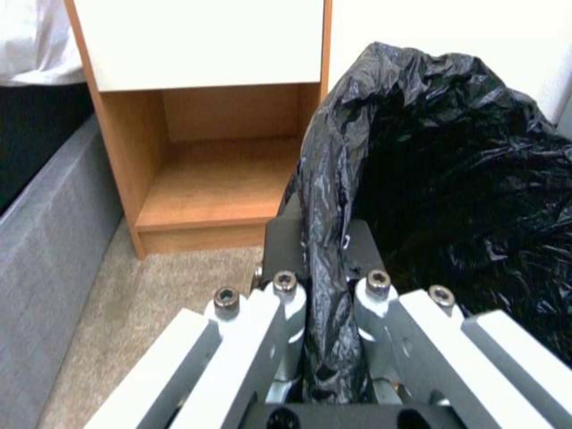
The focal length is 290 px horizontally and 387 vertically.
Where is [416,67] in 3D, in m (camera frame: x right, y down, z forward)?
(0.068, -0.055, 0.148)

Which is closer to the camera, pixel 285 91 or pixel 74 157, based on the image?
pixel 74 157

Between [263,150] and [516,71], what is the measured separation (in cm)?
73.7

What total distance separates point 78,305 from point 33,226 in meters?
0.15

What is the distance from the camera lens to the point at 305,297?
9.7 cm

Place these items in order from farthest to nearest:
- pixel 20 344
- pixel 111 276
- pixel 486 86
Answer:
1. pixel 111 276
2. pixel 20 344
3. pixel 486 86

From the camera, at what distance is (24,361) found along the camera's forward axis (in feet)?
1.26

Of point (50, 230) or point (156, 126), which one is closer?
point (50, 230)

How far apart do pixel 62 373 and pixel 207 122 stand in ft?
1.77

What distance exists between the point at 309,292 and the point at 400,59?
10.3cm

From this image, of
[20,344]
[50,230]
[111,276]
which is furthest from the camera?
[111,276]

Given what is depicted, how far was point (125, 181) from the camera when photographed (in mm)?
557

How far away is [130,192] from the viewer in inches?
22.60

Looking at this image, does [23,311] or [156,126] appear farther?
[156,126]

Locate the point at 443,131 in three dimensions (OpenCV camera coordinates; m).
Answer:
(0.094, -0.036, 0.170)

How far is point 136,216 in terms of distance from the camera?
59.9 centimetres

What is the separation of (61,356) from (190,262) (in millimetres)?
243

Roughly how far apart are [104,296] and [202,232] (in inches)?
8.09

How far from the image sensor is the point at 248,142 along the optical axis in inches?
32.14

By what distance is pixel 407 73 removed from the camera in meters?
0.14

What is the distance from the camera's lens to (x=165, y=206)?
2.079 feet

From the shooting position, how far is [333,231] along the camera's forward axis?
0.10m

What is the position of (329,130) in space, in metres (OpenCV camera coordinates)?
(0.019, -0.025, 0.118)
